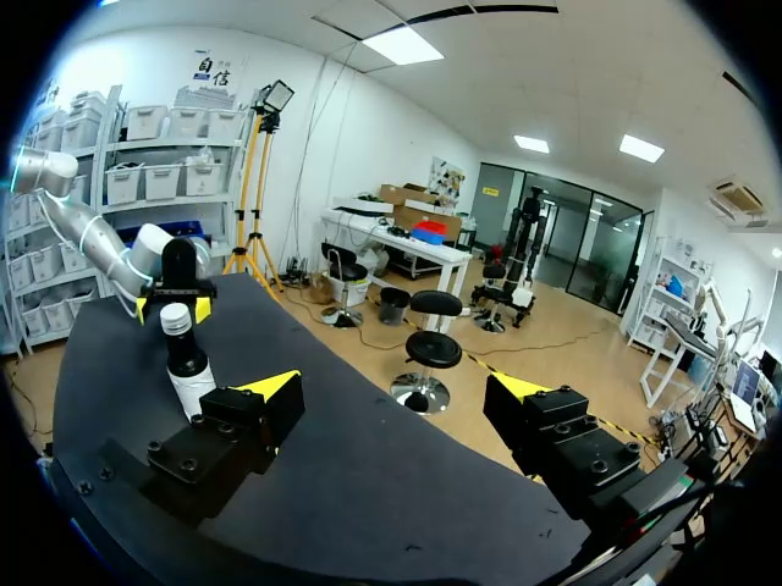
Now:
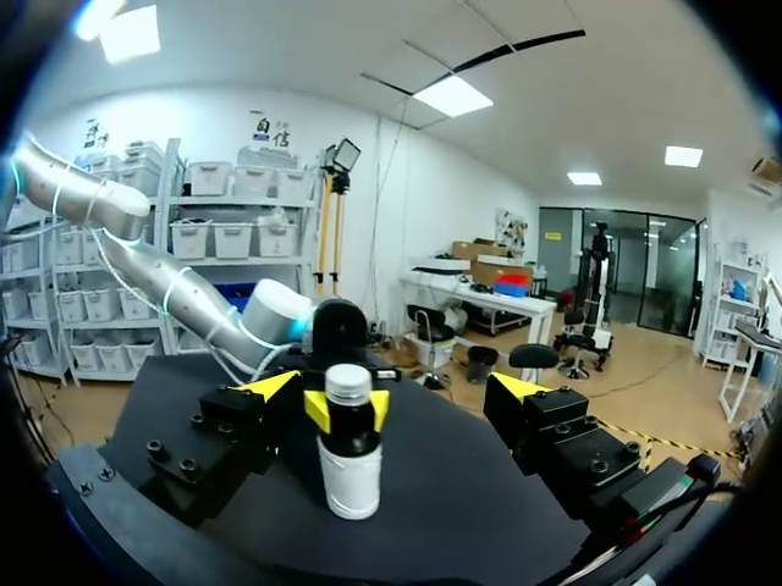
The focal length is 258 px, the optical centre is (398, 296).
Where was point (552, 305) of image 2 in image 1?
[468, 256]
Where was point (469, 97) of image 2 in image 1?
[420, 48]
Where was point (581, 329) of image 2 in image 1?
[501, 283]
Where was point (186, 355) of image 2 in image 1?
[111, 298]
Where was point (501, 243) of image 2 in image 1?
[434, 191]
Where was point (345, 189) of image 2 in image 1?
[274, 129]
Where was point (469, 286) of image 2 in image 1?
[387, 229]
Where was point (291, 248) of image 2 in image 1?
[216, 186]
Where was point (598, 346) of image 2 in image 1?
[516, 302]
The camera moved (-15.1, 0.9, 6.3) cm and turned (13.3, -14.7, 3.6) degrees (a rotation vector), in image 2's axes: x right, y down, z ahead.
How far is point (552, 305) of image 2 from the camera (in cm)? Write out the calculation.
In image 1: (468, 256)
Lens distortion: too large to triangulate
Depth by eye ≈ 163.0 cm
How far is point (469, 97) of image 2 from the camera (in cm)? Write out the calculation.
In image 1: (420, 48)
Lens distortion: too large to triangulate
Depth by eye ≈ 157.5 cm
